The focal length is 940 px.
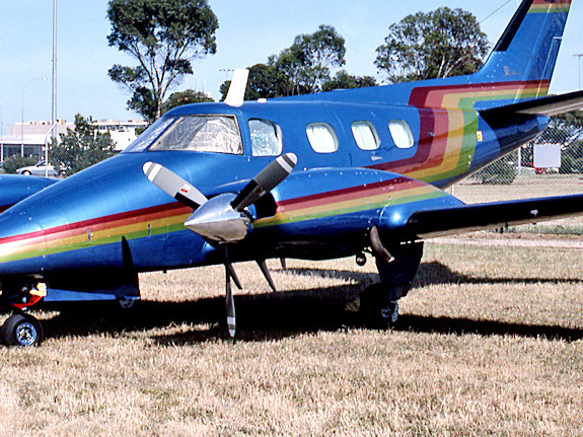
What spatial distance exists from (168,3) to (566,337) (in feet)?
202

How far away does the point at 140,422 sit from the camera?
25.4 feet

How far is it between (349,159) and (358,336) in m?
2.82

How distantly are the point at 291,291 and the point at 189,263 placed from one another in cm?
462

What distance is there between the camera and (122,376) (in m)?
9.48

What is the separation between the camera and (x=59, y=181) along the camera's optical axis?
39.7 ft

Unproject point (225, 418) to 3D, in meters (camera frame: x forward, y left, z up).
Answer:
(7.84, 0.54, -1.64)

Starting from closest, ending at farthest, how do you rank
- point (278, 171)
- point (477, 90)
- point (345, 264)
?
point (278, 171) → point (477, 90) → point (345, 264)

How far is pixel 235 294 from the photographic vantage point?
1533 centimetres

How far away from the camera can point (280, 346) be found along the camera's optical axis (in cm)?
1092

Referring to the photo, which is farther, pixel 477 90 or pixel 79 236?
pixel 477 90

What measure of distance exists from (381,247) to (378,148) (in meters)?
2.84

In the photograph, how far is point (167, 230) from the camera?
1126cm

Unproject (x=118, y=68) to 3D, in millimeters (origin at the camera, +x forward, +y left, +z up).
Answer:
(69449, 12790, 11090)

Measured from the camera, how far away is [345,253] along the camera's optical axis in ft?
38.7

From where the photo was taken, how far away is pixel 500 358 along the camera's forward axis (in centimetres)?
996

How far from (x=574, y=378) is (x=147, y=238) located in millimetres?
5063

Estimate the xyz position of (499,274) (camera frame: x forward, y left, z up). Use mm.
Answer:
(17488, -3889, -1044)

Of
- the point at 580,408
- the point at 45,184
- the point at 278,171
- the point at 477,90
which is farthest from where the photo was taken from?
the point at 477,90

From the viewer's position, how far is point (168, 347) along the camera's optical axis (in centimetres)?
1088

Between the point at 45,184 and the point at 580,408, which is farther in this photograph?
the point at 45,184

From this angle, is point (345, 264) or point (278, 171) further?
point (345, 264)

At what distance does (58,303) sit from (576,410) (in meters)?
6.69
